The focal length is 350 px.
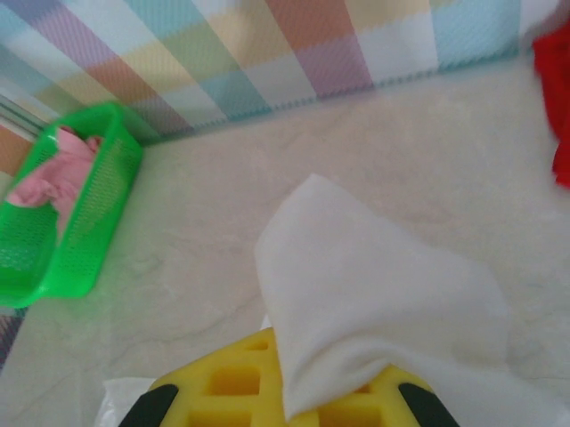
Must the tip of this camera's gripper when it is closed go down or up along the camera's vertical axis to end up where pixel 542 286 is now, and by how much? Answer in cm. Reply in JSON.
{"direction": "down", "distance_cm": 2.7}

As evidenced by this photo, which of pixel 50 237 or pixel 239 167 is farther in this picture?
pixel 50 237

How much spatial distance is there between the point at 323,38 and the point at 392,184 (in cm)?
21.0

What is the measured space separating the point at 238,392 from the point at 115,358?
513mm

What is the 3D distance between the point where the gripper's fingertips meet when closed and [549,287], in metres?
0.312

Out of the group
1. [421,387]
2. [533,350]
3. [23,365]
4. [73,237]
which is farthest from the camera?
[23,365]

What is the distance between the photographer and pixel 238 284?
0.454 meters

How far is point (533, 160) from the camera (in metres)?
0.350

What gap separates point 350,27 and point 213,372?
45.7cm

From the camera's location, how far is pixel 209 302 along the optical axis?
1.518 feet

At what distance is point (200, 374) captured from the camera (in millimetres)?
67

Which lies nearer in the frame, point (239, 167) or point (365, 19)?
point (365, 19)

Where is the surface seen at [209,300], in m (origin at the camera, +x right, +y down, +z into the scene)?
(-0.094, 0.114, 0.464)

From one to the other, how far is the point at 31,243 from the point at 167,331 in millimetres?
416

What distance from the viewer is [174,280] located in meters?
0.509

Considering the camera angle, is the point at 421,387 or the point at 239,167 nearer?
the point at 421,387

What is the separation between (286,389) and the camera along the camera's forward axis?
0.061 metres

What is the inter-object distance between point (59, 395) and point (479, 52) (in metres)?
0.752

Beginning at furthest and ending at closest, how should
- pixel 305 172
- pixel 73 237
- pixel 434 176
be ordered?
pixel 73 237 > pixel 305 172 > pixel 434 176

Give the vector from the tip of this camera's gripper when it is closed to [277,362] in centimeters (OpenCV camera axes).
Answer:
(-0.2, -0.5, -2.2)

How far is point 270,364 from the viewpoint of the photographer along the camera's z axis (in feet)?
0.232

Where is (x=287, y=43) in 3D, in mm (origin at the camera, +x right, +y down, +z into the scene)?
(9, -230, 466)

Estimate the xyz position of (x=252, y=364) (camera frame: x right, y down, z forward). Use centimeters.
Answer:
(-0.6, 3.1, 7.1)

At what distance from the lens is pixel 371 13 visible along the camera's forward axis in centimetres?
40.9

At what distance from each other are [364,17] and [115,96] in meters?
0.452

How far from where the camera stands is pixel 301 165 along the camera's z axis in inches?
19.24

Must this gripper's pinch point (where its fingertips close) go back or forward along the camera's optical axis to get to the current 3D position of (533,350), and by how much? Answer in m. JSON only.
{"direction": "forward", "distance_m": 0.195}
